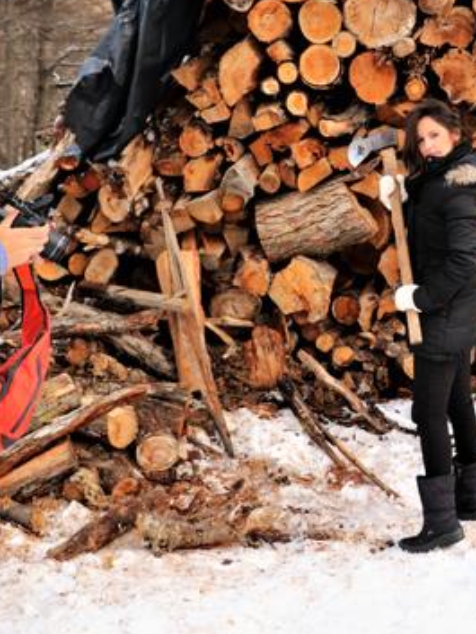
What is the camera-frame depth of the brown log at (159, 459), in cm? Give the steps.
Edge pixels: (134, 455), (183, 455)
Real size parallel to the image plane ~ 21.6 cm
Size in the image = 183 - 134 = 49 px
Focal length ~ 950 px
Depth = focal length * real size / size in the image = 950 * 21.6 / 49 = 418.8 cm
